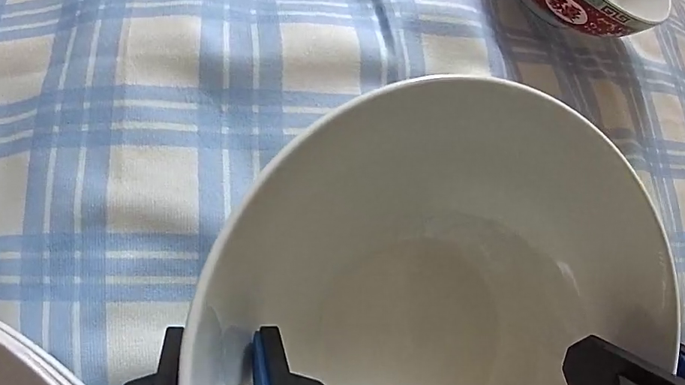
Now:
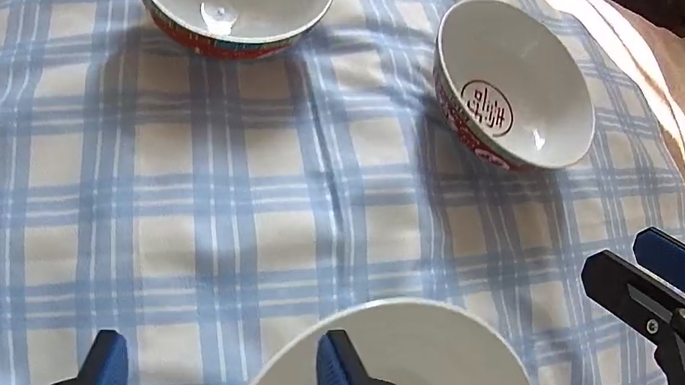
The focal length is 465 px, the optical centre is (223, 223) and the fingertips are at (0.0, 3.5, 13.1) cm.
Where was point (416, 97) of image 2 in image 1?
out of view
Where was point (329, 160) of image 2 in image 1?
out of view
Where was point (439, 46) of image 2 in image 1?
out of view
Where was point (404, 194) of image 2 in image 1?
[468, 26]
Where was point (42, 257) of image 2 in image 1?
[7, 73]
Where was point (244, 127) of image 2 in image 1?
out of view
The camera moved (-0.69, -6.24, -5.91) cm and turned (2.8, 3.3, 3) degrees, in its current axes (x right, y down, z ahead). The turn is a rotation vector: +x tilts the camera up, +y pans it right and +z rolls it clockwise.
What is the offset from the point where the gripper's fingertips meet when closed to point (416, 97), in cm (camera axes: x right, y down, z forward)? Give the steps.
In image 1: out of view, so can't triangulate
Estimated depth ≈ 25.0 cm
Right of the camera ≈ 11.4 cm
Down from the camera ≈ -7.4 cm
From the fingertips = (right, down, depth) − fingertips = (11.4, -7.4, 25.0) − (0.0, 3.5, 13.1) = (11.4, -10.9, 11.9) cm
Between the fingers? no
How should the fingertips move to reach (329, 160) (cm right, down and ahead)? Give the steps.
In image 1: out of view, so can't triangulate
Estimated depth ≈ 23.5 cm
Right of the camera ≈ 5.5 cm
Down from the camera ≈ -3.3 cm
From the fingertips = (right, down, depth) − fingertips = (5.5, -3.3, 23.5) − (0.0, 3.5, 13.1) = (5.5, -6.8, 10.4) cm
Between the fingers? no
